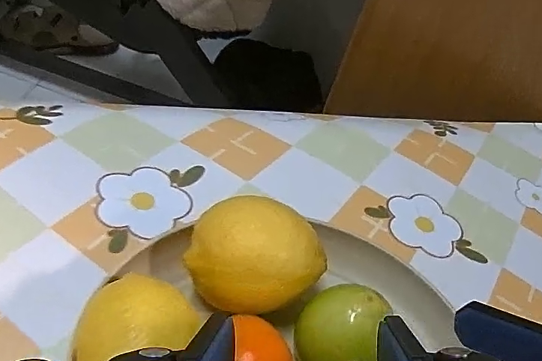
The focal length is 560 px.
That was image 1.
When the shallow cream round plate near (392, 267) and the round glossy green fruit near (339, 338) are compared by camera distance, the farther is the shallow cream round plate.
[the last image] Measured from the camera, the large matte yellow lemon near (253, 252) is 9.6 inches away.
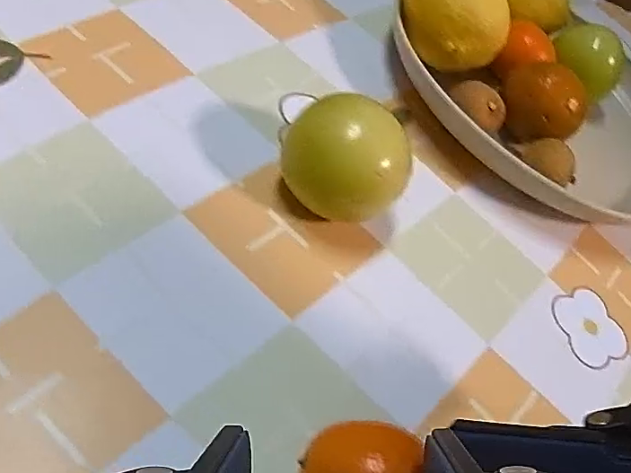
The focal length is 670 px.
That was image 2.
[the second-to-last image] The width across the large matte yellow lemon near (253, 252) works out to 2.4 inches.
